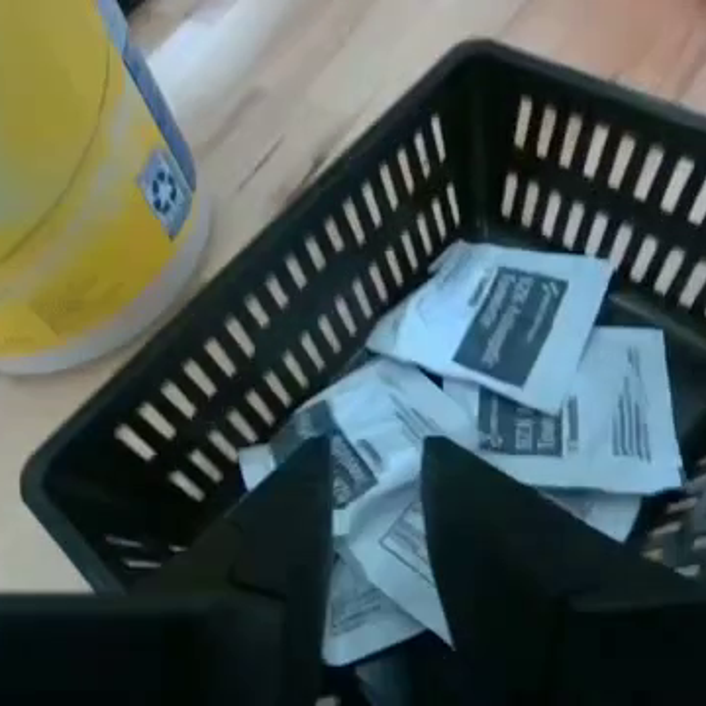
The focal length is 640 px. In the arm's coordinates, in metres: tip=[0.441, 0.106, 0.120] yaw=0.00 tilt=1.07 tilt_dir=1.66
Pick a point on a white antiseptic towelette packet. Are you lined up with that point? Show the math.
White antiseptic towelette packet: pixel (495, 324)
Where the gripper would land if lowered vertically: (401, 583)
Gap right in the picture ≈ 0.032 m
Gap up in the picture ≈ 0.062 m
Picture right, in the arm's axes = (cos(yaw), sin(yaw)) = (cos(0.00), sin(0.00)) = (1.000, 0.000)
Picture up, in the arm's axes = (-sin(yaw), cos(yaw)) = (0.000, 1.000)
Move = gap right × picture right + gap up × picture up = 0.032 × (1.000, 0.000) + 0.062 × (0.000, 1.000) = (0.032, 0.062) m
New position = tip + move = (0.441, 0.106) + (0.032, 0.062) = (0.473, 0.168) m
Length of the move = √(0.032² + 0.062²) = 0.070 m
Lined up (within 0.02 m)? 0.070 ≥ 0.02, so no
